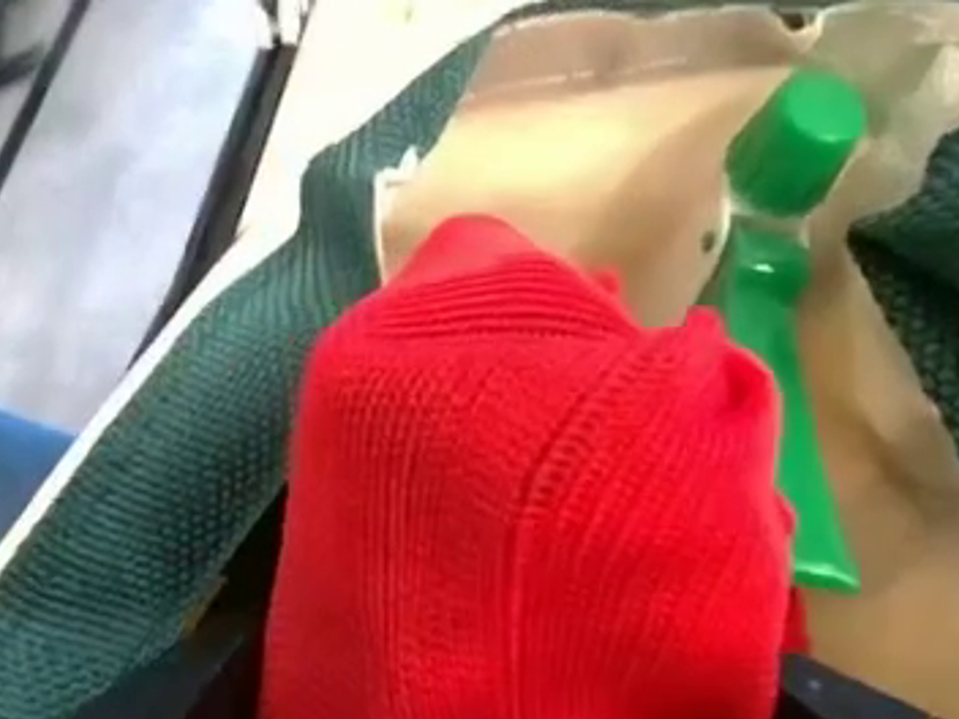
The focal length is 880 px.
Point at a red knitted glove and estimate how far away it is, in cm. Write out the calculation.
Position in the image: (519, 600)
Edge pixels: (273, 592), (792, 632)
Size in the image = √((792 - 273)² + (632 - 592)²) = 521 px
Real size ≈ 5.0 cm
Distance from the camera = focal length · real size / size in the image = 880 · 5.0 / 521 = 8.4 cm
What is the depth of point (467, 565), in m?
0.079
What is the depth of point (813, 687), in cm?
8.0
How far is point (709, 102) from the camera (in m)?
0.139
